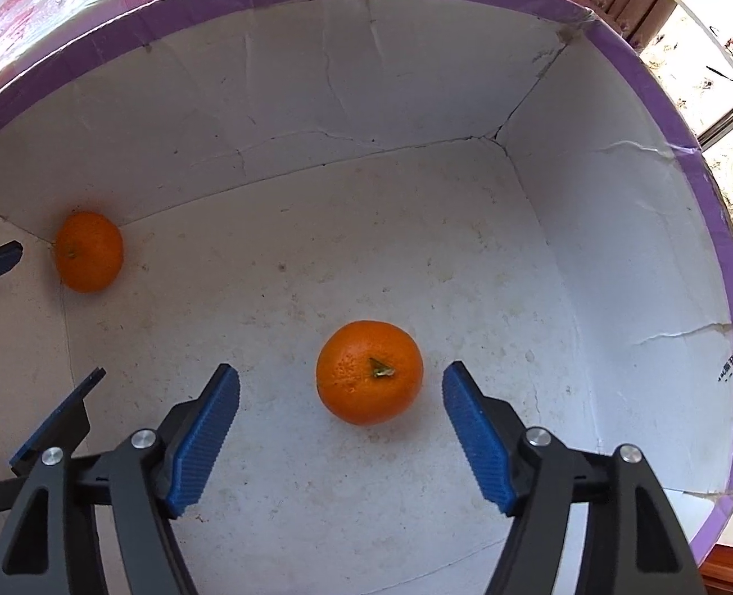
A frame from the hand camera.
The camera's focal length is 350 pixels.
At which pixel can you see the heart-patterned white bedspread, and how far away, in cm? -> not in this picture
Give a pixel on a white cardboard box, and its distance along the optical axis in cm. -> <399, 98>, 15cm
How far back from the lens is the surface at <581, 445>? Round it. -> 17cm
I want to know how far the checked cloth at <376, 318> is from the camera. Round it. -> no checked cloth visible
